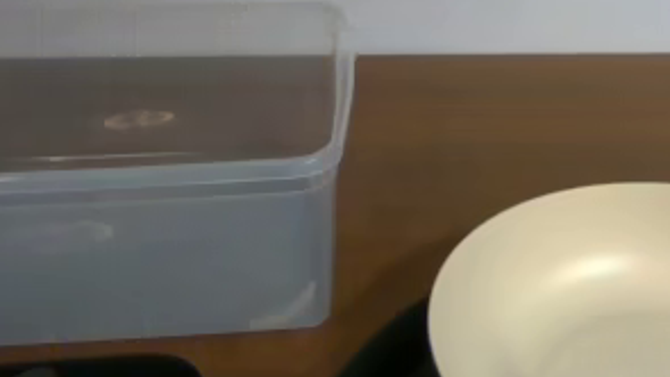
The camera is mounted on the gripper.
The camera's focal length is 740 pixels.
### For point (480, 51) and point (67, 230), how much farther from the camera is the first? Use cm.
31.1 cm

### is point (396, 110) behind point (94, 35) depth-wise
yes

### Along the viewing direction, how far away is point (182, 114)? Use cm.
47.9 cm

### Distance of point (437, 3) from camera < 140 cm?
yes

